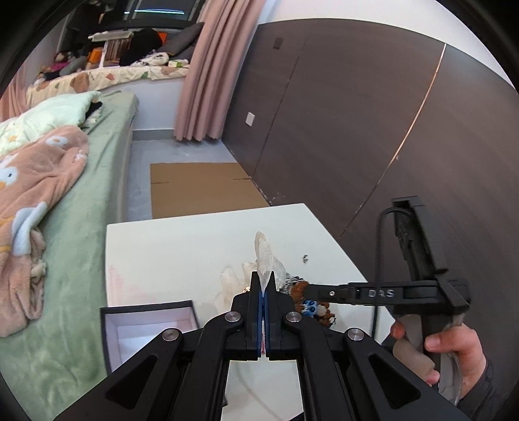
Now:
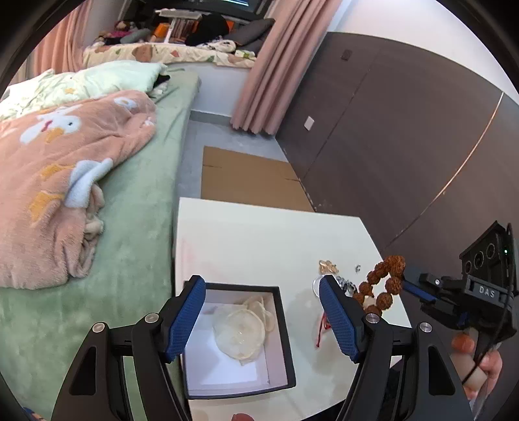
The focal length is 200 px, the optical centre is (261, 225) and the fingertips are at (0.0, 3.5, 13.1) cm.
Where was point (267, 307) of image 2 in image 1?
[190, 322]
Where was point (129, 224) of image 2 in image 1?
[66, 261]
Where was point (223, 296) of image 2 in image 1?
[144, 317]
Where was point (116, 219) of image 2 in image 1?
[55, 259]
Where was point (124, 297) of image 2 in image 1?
[69, 331]
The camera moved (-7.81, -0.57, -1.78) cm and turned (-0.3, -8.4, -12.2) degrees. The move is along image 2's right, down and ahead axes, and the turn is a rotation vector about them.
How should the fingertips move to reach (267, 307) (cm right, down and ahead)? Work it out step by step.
Same point in image 1: (190, 322)
Lens distortion: too large to triangulate
Estimated depth ≈ 21.8 cm
Right of the camera ≈ 0.8 cm
Down from the camera ≈ 9.6 cm
From the fingertips = (right, down, depth) - fingertips = (0.8, 9.6, 21.8) - (0.0, 3.5, 13.1) = (0.8, 6.1, 8.7) cm
Between the fingers? no
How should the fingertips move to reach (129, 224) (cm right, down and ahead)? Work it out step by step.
Same point in image 1: (66, 261)
Lens distortion: too large to triangulate
Estimated depth ≈ 25.6 cm
Right of the camera ≈ -19.9 cm
Down from the camera ≈ -0.1 cm
From the fingertips = (right, down, depth) - fingertips = (-19.9, -0.1, 25.6) - (0.0, 3.5, 13.1) = (-19.9, -3.6, 12.5) cm
Between the fingers? no
